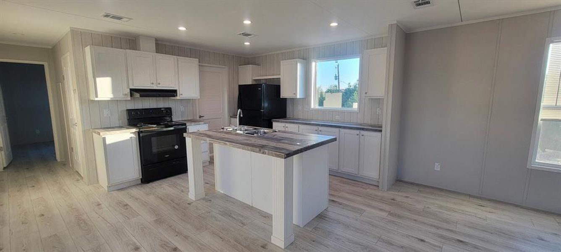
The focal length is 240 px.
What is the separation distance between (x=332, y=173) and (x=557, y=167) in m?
2.74

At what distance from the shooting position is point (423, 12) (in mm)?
2777

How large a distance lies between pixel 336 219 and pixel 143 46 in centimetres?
389

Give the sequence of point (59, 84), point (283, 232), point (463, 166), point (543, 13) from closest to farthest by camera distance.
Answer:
point (283, 232), point (543, 13), point (463, 166), point (59, 84)

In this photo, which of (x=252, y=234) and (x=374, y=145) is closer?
(x=252, y=234)

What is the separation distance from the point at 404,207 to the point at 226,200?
2294mm

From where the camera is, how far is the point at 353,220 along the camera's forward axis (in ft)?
8.75

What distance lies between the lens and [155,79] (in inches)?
156

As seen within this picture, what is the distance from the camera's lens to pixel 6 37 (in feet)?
12.8

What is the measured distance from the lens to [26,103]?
6.71m

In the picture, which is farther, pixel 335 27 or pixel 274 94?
pixel 274 94

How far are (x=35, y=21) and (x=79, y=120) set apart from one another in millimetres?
1388

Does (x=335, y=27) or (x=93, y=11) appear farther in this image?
(x=335, y=27)

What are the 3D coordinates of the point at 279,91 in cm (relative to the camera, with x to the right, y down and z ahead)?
(-3, -76, 520)

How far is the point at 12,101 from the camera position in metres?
6.52

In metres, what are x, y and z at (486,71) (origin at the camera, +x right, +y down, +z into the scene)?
(2.68, -0.71, 3.07)

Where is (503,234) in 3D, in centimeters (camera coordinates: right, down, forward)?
(225, 110, 238)

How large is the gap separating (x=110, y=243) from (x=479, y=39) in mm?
4860

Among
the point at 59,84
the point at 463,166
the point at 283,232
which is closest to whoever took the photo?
the point at 283,232

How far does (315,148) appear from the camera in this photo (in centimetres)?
263

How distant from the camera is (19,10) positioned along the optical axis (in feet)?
8.74

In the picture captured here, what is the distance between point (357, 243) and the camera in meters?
2.26

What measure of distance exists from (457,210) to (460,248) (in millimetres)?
868
